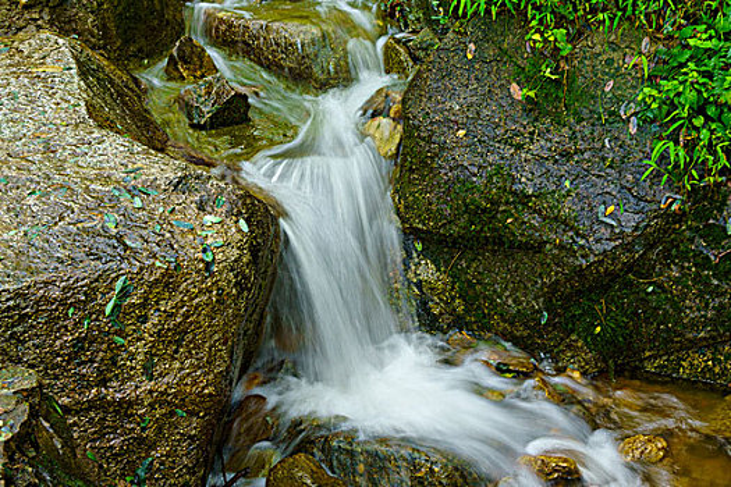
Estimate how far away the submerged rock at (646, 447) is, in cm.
318.8
